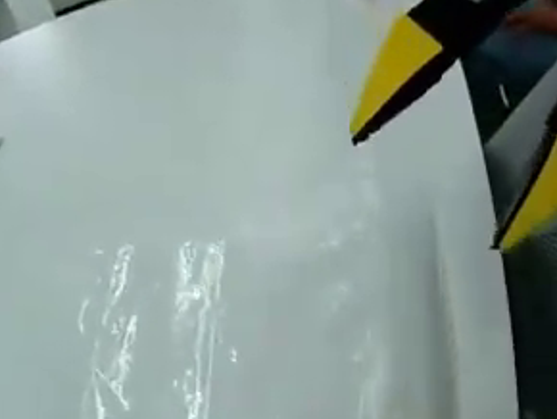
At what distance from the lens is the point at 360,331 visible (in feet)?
0.745

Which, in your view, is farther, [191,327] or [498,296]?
[191,327]

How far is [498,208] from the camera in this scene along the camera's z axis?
27.6cm

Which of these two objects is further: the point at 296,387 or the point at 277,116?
the point at 277,116

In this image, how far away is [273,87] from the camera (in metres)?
0.397

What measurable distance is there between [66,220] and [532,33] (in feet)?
2.679

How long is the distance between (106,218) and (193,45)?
0.281 m

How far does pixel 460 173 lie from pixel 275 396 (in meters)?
0.208

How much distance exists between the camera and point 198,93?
41.8 cm

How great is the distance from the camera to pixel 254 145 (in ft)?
1.137

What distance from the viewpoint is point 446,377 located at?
19.8 centimetres

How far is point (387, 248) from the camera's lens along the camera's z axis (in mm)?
258

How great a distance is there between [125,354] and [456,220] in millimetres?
244

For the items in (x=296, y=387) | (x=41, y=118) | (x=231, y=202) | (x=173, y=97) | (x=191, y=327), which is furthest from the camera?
(x=41, y=118)

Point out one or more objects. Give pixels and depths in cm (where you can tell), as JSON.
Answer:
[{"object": "clear plastic zip bag", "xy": [216, 350]}, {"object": "white table", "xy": [120, 100], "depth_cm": 44.9}]

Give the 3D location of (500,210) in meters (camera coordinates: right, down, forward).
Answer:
(0.165, -0.002, 0.273)

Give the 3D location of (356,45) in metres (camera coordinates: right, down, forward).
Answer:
(0.080, -0.187, 0.429)

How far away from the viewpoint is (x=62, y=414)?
0.744ft
